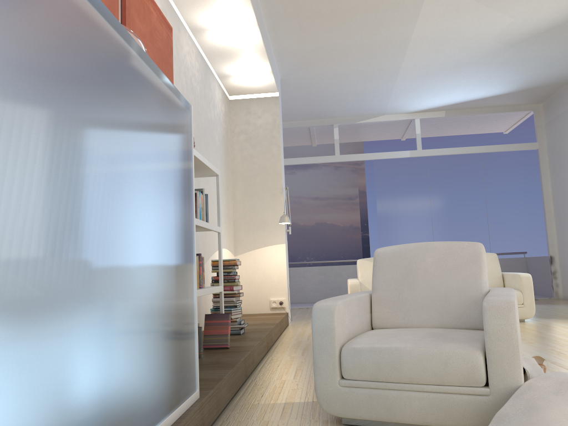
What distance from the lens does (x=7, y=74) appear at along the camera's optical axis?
3.33 ft

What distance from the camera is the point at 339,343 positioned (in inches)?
92.4

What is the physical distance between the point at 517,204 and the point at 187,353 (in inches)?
329

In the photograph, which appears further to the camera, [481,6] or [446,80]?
[446,80]

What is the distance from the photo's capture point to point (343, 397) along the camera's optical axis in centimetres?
229

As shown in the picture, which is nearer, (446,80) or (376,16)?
(376,16)

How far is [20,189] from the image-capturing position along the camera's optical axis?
40.9 inches

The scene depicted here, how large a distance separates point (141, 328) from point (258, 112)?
18.4 ft

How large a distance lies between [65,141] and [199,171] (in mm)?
2556

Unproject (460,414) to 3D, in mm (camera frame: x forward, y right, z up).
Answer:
(2068, 741, -845)

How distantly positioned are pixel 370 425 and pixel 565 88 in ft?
26.1

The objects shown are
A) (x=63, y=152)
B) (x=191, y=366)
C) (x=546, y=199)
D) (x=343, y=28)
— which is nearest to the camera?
(x=63, y=152)

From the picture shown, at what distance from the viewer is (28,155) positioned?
107 cm

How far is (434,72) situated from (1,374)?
7.44 metres

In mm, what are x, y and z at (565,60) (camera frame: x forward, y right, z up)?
(7171, 4104, 2220)

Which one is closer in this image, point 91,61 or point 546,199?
point 91,61

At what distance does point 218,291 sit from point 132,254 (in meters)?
2.19

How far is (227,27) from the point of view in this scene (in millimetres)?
5061

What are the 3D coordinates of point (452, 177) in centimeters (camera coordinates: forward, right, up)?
(917, 314, 67)

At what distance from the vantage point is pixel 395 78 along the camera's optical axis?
7.56 meters

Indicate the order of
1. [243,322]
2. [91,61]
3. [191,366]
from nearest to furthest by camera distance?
1. [91,61]
2. [191,366]
3. [243,322]

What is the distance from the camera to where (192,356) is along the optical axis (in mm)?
2211

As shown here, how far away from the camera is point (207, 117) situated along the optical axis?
562 centimetres
